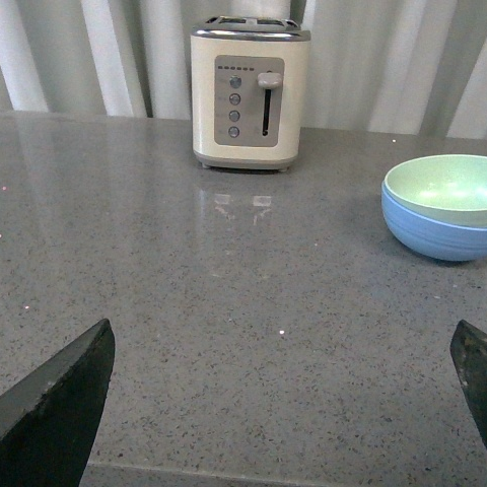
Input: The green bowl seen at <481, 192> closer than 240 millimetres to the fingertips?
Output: no
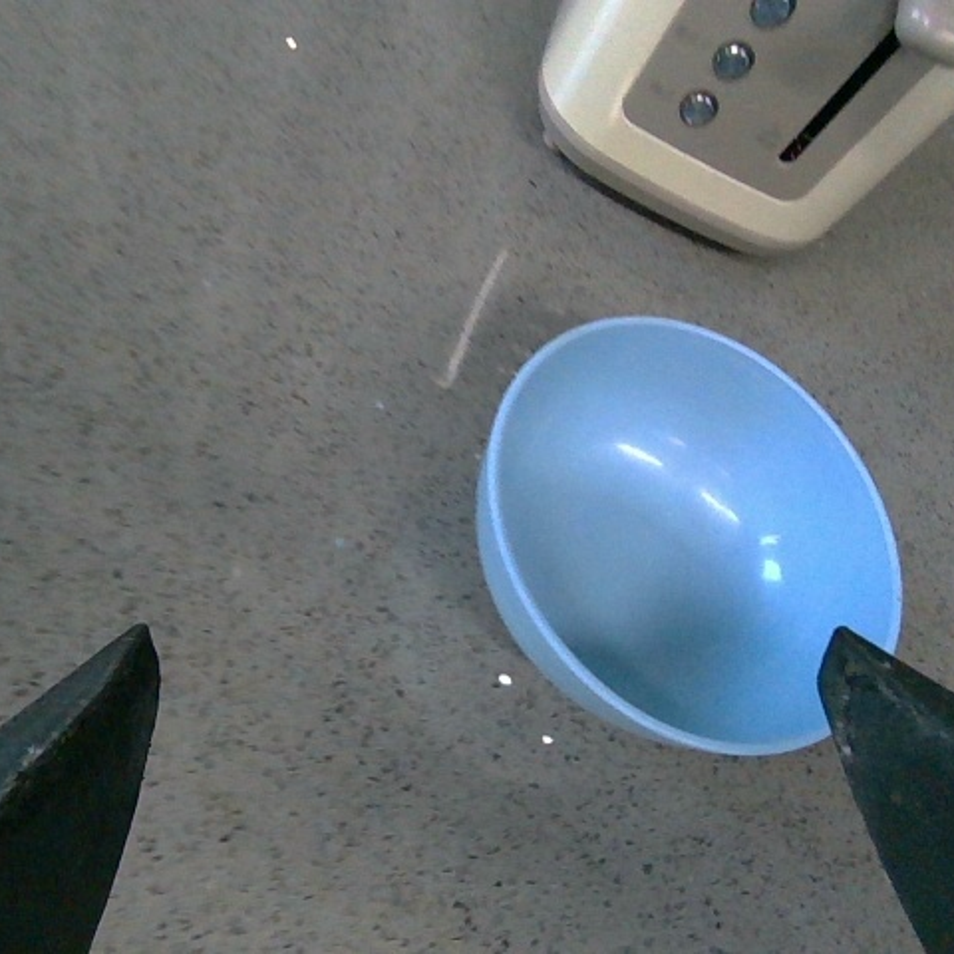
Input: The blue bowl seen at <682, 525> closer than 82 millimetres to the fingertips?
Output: no
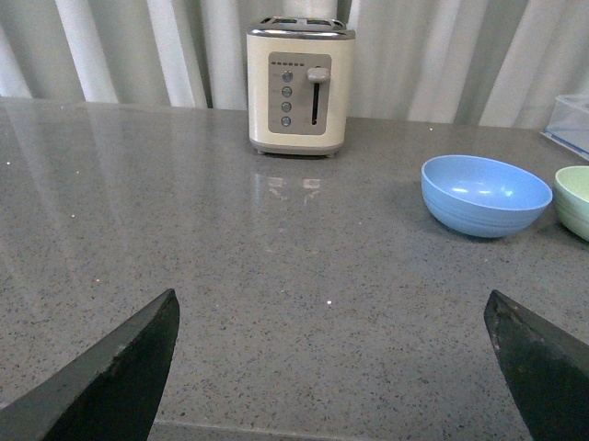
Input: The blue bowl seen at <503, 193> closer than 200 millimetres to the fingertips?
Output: no
